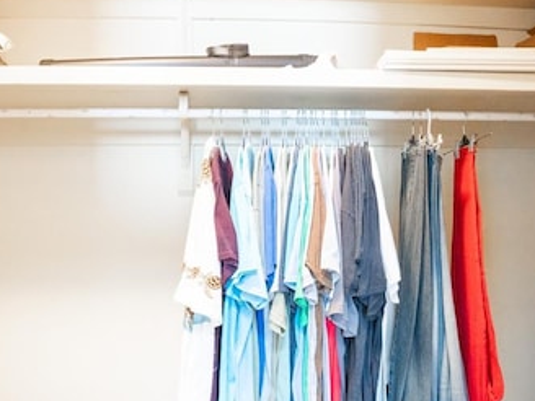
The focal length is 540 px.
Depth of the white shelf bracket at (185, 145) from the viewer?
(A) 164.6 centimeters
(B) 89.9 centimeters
(A) 164.6 centimeters
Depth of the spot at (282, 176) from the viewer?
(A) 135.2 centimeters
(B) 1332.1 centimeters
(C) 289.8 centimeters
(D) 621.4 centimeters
(A) 135.2 centimeters
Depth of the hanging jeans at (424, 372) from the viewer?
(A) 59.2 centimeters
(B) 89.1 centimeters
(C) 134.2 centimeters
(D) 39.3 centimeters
(C) 134.2 centimeters
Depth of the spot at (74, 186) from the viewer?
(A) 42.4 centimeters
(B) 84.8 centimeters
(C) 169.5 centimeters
(C) 169.5 centimeters
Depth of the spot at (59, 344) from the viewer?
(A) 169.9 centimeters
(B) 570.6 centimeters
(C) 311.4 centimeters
(A) 169.9 centimeters
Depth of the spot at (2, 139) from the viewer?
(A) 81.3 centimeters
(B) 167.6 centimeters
(B) 167.6 centimeters
